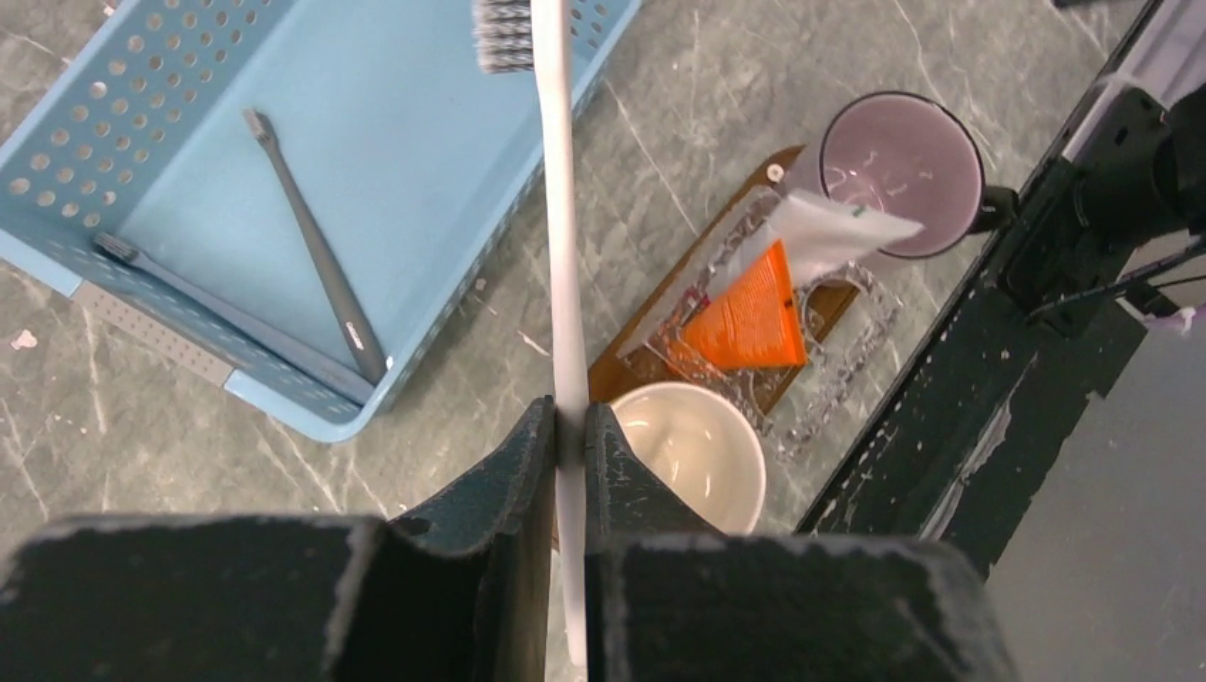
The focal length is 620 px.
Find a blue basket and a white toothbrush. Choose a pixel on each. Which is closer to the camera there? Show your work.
Blue basket: pixel (142, 85), depth ≈ 32.3 cm
White toothbrush: pixel (562, 256), depth ≈ 12.6 cm
Depths: 12.6 < 32.3
Closer: white toothbrush
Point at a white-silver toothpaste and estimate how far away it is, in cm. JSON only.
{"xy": [832, 228], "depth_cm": 22.8}
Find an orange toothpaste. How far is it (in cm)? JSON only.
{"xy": [747, 320], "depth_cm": 25.1}
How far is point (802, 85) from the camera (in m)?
0.432
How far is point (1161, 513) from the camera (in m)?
0.427
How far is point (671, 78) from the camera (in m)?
0.420
